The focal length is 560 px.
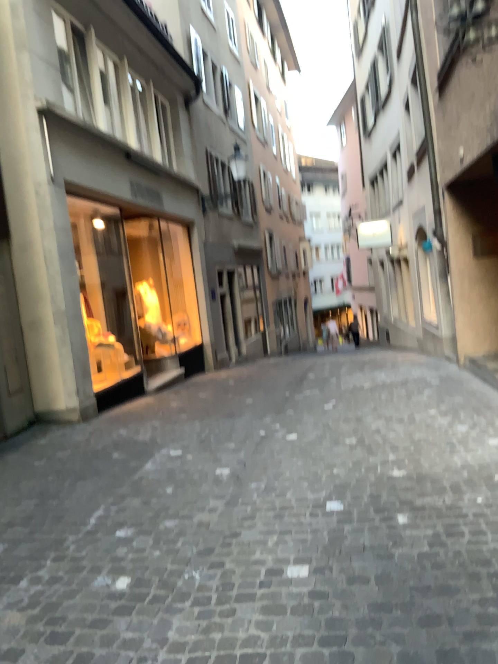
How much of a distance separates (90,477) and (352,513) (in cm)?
207

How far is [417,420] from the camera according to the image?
4793mm

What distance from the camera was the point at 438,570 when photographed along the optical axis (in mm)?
2385

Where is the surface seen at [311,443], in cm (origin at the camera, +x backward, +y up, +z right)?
(-457, -98, 52)

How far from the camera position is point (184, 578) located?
262cm

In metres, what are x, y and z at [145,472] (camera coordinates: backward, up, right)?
(-4.20, -1.11, -0.78)

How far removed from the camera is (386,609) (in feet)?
7.13

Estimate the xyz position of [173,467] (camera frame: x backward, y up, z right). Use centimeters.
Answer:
(-429, -110, -57)

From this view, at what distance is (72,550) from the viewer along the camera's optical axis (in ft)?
9.84

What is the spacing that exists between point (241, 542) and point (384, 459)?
143 centimetres

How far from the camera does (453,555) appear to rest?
8.18 ft

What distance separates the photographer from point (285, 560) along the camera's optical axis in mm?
2662

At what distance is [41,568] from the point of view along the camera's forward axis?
2.83 meters

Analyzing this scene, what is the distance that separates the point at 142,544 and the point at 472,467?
209 cm

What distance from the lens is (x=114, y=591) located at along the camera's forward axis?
8.43 ft
